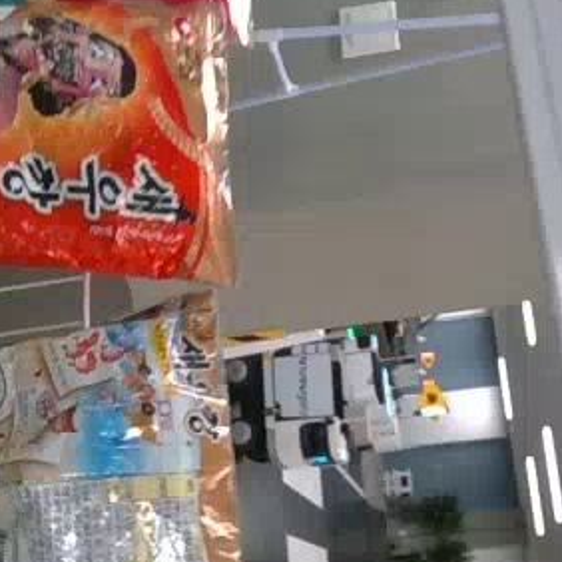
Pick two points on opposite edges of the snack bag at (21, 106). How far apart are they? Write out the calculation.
Real size ≈ 12.9 cm
Opposite edges: (12, 263), (27, 9)
Apparent size = sqrt((27 - 12)^2 + (263 - 9)^2) = 254 px
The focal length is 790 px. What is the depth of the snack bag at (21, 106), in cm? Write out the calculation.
Depth = focal length * real size / apparent size = 790 * 12.9 / 254 = 40.1 cm
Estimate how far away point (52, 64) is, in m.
0.391
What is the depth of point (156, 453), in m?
0.355
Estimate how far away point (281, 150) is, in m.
1.602
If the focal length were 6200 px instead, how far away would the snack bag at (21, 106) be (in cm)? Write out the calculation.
Depth = focal length * real size / apparent size = 6200 * 12.9 / 254 = 314.9 cm
